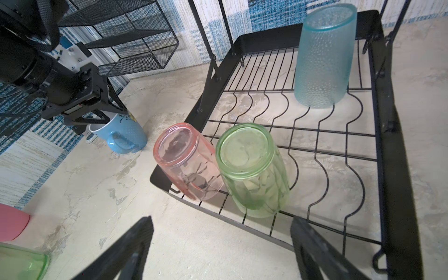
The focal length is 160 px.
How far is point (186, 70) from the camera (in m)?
0.59
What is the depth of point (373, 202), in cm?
18.5
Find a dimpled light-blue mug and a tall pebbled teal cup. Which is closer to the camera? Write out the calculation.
Dimpled light-blue mug: pixel (123, 134), depth ~ 35.2 cm
Tall pebbled teal cup: pixel (329, 29), depth ~ 19.2 cm
Compare the depths: 19.2 < 35.2
Answer: tall pebbled teal cup
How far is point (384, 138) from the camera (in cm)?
19.2
